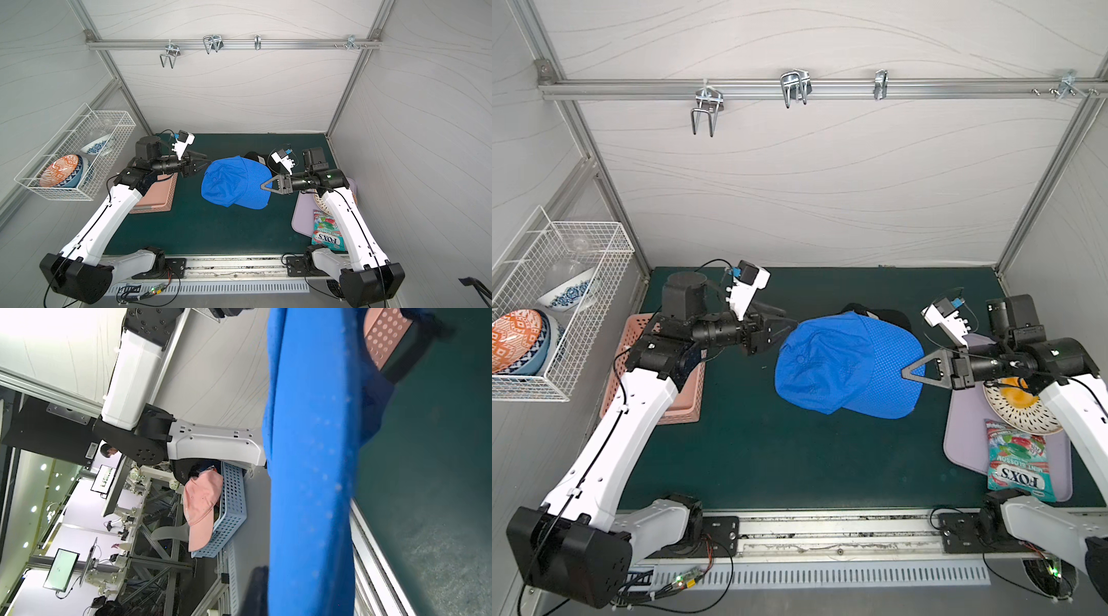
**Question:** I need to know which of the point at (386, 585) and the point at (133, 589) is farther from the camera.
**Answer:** the point at (133, 589)

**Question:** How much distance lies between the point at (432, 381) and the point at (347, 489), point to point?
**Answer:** 48.1 cm

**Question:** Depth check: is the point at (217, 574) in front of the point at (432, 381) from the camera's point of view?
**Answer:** no

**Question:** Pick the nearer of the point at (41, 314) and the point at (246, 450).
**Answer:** the point at (246, 450)

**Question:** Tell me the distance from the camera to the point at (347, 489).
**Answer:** 5.3 cm

